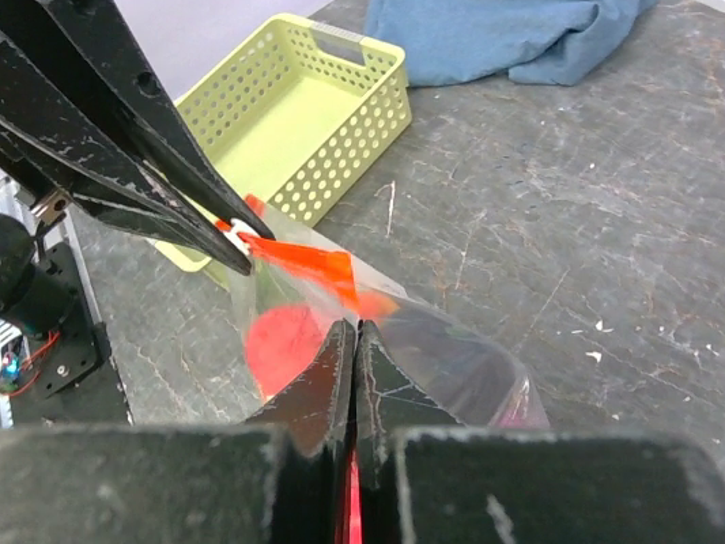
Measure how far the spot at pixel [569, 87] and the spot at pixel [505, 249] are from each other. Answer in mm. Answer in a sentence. As the crow flies, the spot at pixel [569, 87] to the spot at pixel [505, 249] is 201 millimetres.
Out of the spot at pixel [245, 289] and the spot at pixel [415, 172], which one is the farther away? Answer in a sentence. When the spot at pixel [245, 289] and the spot at pixel [415, 172] are compared by camera distance, the farther is the spot at pixel [415, 172].
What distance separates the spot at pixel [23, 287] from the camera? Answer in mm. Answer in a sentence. The spot at pixel [23, 287] appears at a camera distance of 507 millimetres.
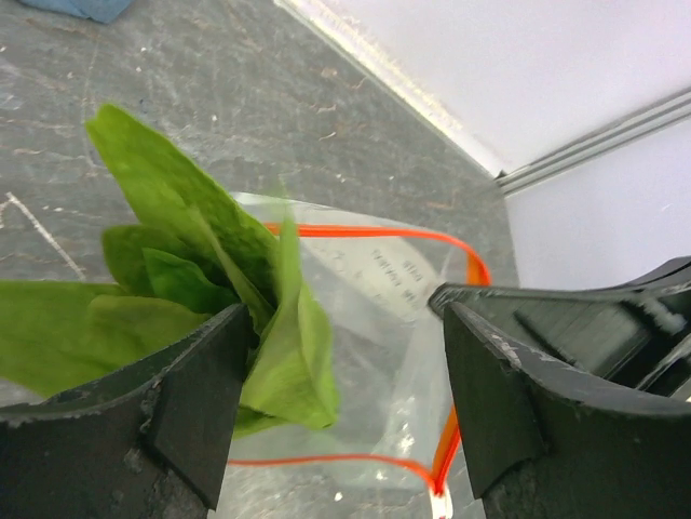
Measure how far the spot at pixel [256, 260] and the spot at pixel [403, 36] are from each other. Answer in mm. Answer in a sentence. As the crow flies, the spot at pixel [256, 260] to the spot at pixel [403, 36] is 585 millimetres.
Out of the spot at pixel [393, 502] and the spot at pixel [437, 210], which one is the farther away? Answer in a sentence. When the spot at pixel [393, 502] and the spot at pixel [437, 210] are compared by camera distance, the farther is the spot at pixel [437, 210].
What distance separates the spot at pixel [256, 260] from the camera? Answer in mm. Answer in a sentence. The spot at pixel [256, 260] appears at a camera distance of 163 millimetres.
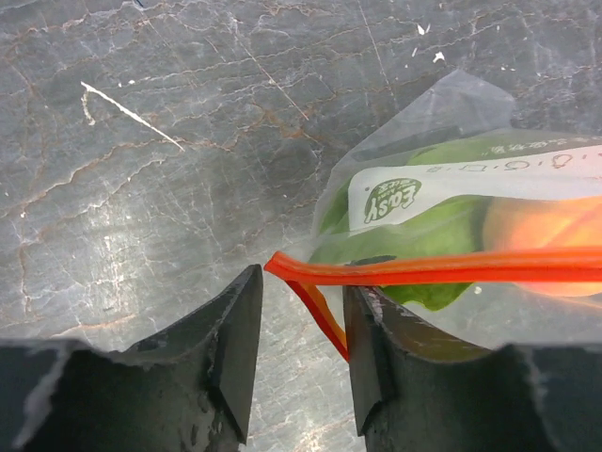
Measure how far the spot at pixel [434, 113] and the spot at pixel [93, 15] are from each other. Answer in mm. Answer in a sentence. As the crow flies, the spot at pixel [434, 113] to the spot at pixel [93, 15] is 245 millimetres.
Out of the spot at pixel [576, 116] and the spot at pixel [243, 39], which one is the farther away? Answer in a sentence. When the spot at pixel [576, 116] and the spot at pixel [243, 39] are compared by camera distance, the farther is the spot at pixel [576, 116].
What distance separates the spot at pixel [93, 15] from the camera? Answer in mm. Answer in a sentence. The spot at pixel [93, 15] appears at a camera distance of 217 millimetres.
